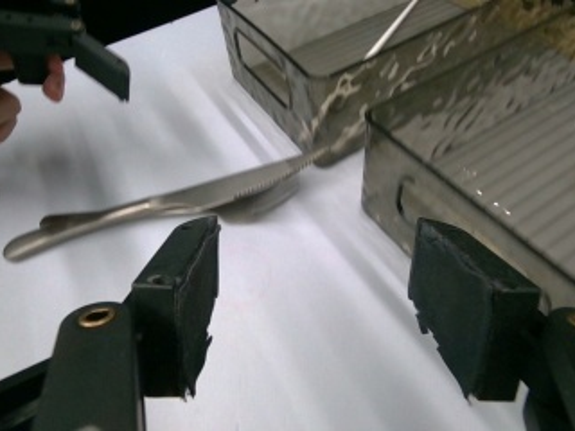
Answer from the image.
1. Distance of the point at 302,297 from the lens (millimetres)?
roughly 226 millimetres
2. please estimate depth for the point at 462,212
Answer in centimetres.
roughly 16.8 centimetres
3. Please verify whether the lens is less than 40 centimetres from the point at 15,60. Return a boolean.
true
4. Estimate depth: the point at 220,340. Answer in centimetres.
roughly 21.6 centimetres
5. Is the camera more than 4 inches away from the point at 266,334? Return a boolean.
true
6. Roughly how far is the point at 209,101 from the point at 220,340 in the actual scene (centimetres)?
roughly 21.8 centimetres
